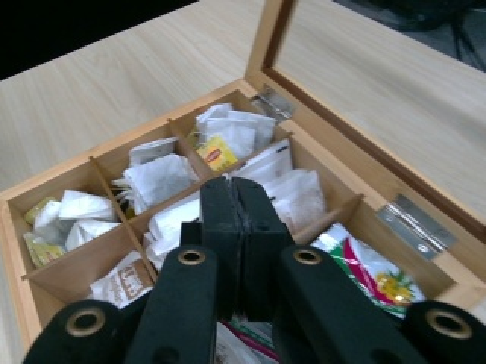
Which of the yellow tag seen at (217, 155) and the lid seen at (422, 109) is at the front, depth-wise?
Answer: yellow tag
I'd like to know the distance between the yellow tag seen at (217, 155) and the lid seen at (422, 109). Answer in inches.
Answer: 9.9
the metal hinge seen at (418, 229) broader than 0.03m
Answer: No
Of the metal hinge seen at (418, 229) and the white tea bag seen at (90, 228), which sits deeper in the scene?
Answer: white tea bag
